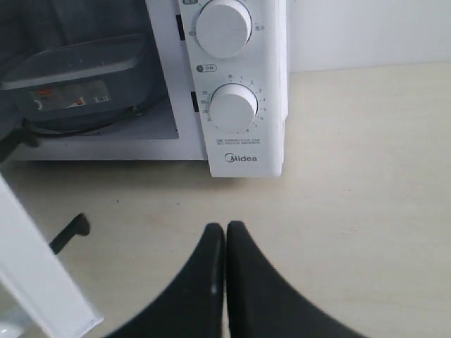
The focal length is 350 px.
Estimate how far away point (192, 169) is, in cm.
44.6
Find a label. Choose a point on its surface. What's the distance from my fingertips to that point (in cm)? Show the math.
Where the fingertips would meet: pixel (229, 253), depth: about 12.0 cm
Label: pixel (88, 93), depth: about 46.7 cm
Forward = object depth - fingertip depth = 46.7 - 12.0 = 34.7 cm
Right of the fingertips: about -18.4 cm
Down from the fingertips: about -11.7 cm
Distance = sqrt(forward^2 + right^2 + down^2) = sqrt(34.7^2 + (-18.4)^2 + (-11.7)^2) = 41.0 cm
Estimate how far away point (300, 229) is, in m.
0.337
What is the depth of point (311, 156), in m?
0.435
